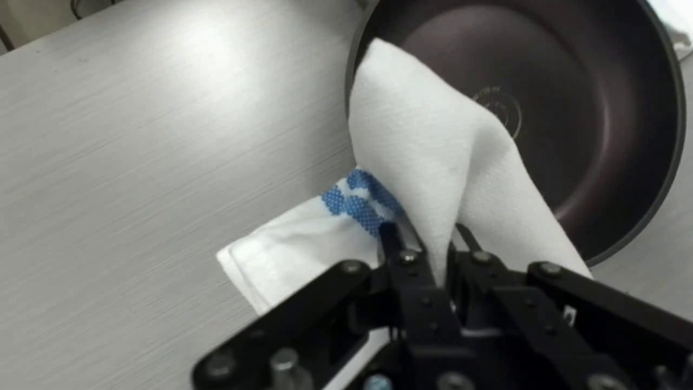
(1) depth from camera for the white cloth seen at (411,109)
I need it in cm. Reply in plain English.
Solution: Along the camera's viewing axis, the white cloth seen at (411,109) is 14.2 centimetres out.
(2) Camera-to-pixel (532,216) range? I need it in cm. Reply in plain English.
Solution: Measured from the camera, pixel (532,216) is 15.9 centimetres away.
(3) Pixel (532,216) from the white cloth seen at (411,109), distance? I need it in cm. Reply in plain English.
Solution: The straight-line distance between pixel (532,216) and the white cloth seen at (411,109) is 6.7 centimetres.
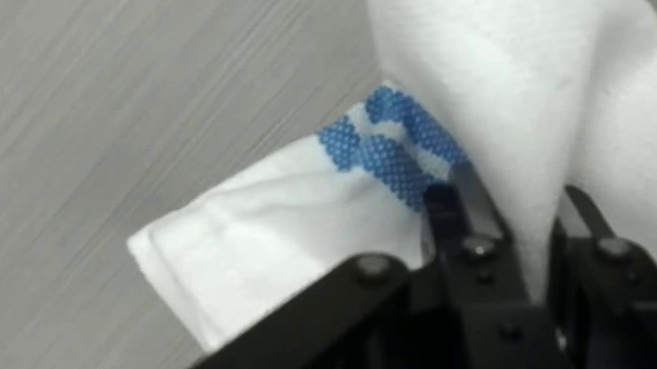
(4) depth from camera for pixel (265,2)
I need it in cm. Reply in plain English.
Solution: Along the camera's viewing axis, pixel (265,2) is 25.9 centimetres out.
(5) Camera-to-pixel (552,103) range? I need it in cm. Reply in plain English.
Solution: Measured from the camera, pixel (552,103) is 14.3 centimetres away.
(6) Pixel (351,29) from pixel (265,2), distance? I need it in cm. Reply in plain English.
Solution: The straight-line distance between pixel (351,29) and pixel (265,2) is 3.2 centimetres.
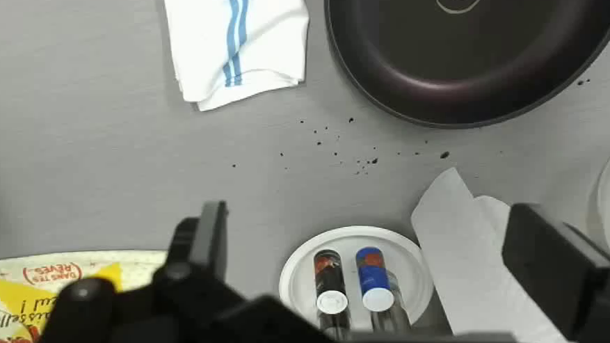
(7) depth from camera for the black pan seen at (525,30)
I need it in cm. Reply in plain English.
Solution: Along the camera's viewing axis, the black pan seen at (525,30) is 60.0 centimetres out.
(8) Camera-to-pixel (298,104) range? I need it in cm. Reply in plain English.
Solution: Measured from the camera, pixel (298,104) is 65.1 centimetres away.
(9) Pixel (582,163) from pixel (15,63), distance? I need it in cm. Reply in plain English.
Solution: The straight-line distance between pixel (582,163) and pixel (15,63) is 74.0 centimetres.
